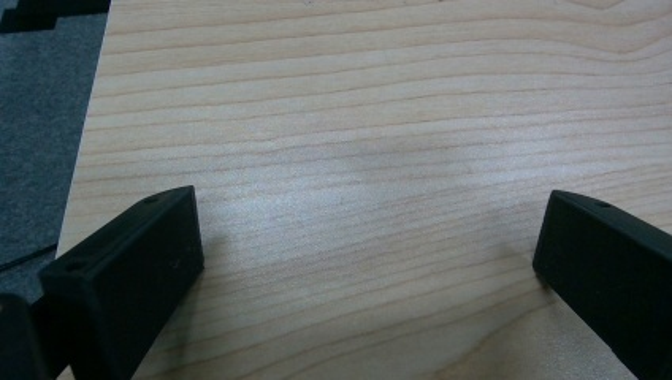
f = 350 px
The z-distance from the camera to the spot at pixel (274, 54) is 13 centimeters.
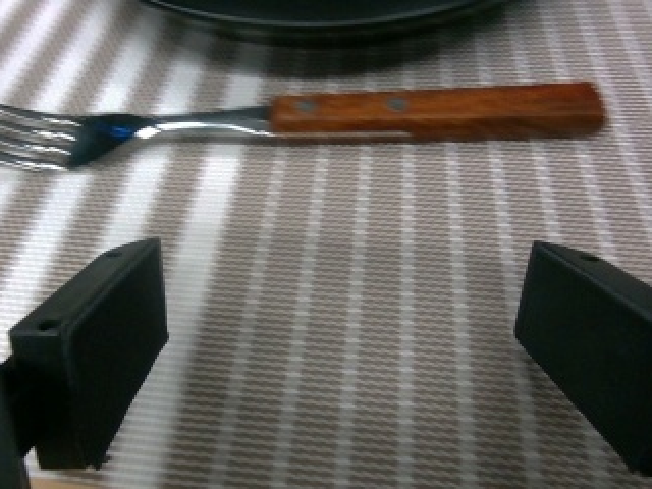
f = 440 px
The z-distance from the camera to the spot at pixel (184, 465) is 9 centimeters.
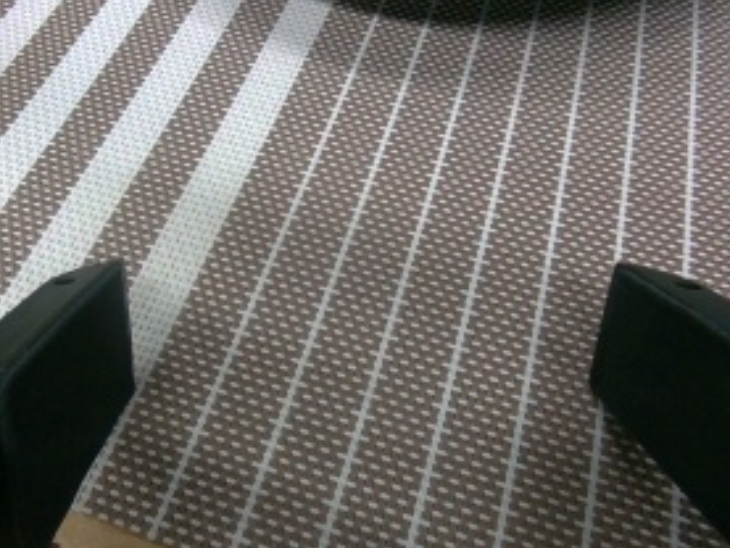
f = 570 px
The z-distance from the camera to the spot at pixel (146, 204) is 11 centimeters.
